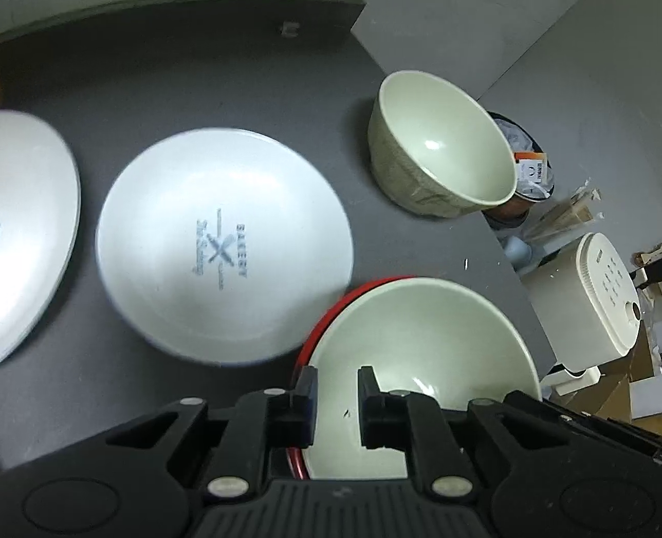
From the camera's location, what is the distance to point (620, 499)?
4.4cm

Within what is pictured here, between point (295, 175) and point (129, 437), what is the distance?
0.759 feet

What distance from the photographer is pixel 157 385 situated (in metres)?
0.211

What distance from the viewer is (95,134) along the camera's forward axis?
25.4 cm

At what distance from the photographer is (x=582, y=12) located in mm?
560

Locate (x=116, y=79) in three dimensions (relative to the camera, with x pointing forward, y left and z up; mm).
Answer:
(280, 196, 175)

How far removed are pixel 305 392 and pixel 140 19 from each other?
372mm

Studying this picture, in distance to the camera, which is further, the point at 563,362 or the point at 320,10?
the point at 563,362

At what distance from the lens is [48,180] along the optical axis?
0.204 m

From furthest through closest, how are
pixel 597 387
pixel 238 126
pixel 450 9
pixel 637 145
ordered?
pixel 597 387, pixel 637 145, pixel 450 9, pixel 238 126

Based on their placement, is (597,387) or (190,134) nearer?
(190,134)

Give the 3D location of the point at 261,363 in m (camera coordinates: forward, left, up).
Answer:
(0.242, 0.045, -0.061)

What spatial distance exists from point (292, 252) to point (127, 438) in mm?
204

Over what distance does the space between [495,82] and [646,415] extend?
36.97 inches

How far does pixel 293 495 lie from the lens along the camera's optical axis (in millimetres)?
56

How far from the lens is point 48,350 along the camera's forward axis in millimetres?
189

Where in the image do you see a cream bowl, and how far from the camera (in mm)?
(422, 342), 235 mm

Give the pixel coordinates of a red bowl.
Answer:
(345,296)

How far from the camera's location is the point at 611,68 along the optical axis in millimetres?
569
